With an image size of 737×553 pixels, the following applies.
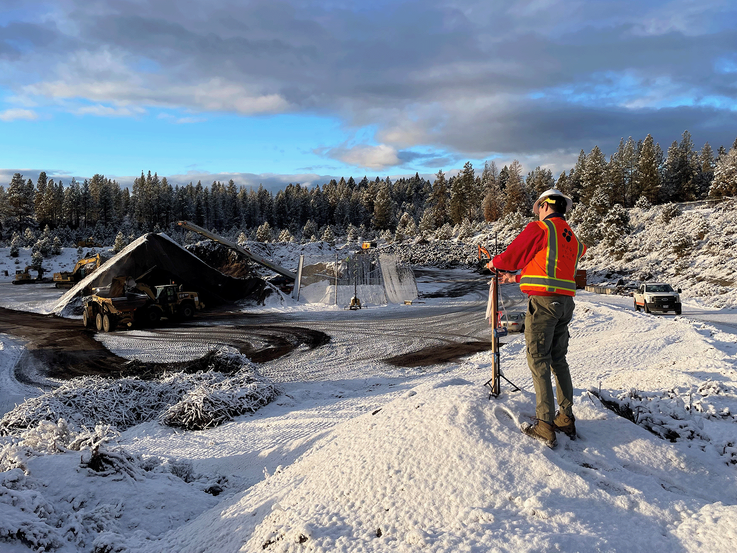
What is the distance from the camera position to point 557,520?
2606 mm

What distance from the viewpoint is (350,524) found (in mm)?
2617

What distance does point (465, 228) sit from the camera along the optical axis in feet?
236

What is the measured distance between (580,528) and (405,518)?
3.22ft

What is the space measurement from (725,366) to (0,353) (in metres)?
17.2

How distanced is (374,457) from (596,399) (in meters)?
2.48

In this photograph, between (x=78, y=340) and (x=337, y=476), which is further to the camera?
(x=78, y=340)

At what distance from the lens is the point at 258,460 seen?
459cm

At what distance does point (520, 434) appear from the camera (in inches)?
136

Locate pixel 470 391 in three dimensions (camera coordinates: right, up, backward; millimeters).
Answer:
(893, -1010, -3960)

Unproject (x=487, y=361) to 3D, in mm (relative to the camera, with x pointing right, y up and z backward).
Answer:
(2932, -2096, -11105)

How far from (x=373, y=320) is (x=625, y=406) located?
14.5 m

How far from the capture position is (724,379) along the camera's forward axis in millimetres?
6108

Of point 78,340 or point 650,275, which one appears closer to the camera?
point 78,340

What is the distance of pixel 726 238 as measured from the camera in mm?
34496

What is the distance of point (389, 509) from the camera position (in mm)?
2727

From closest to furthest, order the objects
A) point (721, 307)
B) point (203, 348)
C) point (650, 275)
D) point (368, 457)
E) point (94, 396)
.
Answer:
point (368, 457), point (94, 396), point (203, 348), point (721, 307), point (650, 275)

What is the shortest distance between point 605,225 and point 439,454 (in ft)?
165

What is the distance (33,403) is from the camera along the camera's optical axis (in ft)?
21.4

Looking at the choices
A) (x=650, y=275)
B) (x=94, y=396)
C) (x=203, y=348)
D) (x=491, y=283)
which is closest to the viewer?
(x=491, y=283)

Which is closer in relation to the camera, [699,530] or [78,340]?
[699,530]

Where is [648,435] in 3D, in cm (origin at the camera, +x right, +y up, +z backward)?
(226, -128, -366)

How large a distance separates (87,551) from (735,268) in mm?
35236
